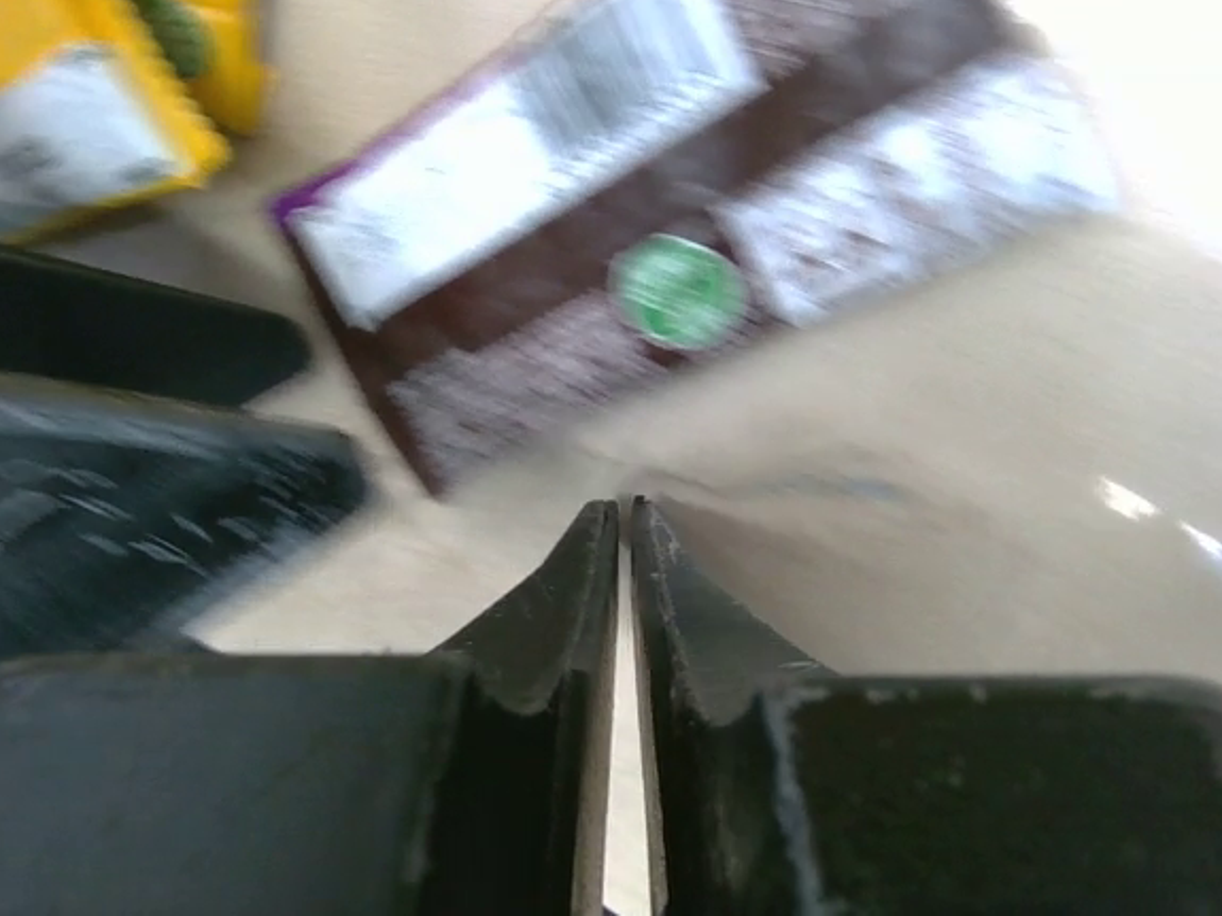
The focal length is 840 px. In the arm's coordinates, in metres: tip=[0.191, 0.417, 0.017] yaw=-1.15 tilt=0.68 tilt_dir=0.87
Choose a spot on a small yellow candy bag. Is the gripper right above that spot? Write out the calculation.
Small yellow candy bag: at (66, 120)
Spot straight below the gripper: (629, 510)
Offset right in the picture ≈ -0.085 m
Offset up in the picture ≈ 0.068 m
Picture right, in the arm's axes = (cos(yaw), sin(yaw)) = (cos(-1.15), sin(-1.15)) = (0.408, -0.913)
Picture up, in the arm's axes = (-sin(yaw), cos(yaw)) = (0.913, 0.408)
Move = offset right · picture right + offset up · picture up = -0.085 · (0.408, -0.913) + 0.068 · (0.913, 0.408) = (0.027, 0.105) m
Goal = tip + move = (0.191, 0.417) + (0.027, 0.105) = (0.218, 0.522) m
Distance to move = √(0.027² + 0.105²) = 0.108 m
Lined up (within 0.02 m)? 0.108 ≥ 0.02, so no
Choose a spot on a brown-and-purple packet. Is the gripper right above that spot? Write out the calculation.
Brown-and-purple packet: at (789, 113)
Spot straight below the gripper: (629, 510)
Offset right in the picture ≈ 0.029 m
Offset up in the picture ≈ 0.066 m
Picture right, in the arm's axes = (cos(yaw), sin(yaw)) = (cos(-1.15), sin(-1.15)) = (0.408, -0.913)
Picture up, in the arm's axes = (-sin(yaw), cos(yaw)) = (0.913, 0.408)
Move = offset right · picture right + offset up · picture up = 0.029 · (0.408, -0.913) + 0.066 · (0.913, 0.408) = (0.072, 0.000) m
Goal = tip + move = (0.191, 0.417) + (0.072, 0.000) = (0.263, 0.417) m
Distance to move = √(0.072² + 0.000²) = 0.072 m
Lined up (within 0.02 m)? 0.072 ≥ 0.02, so no
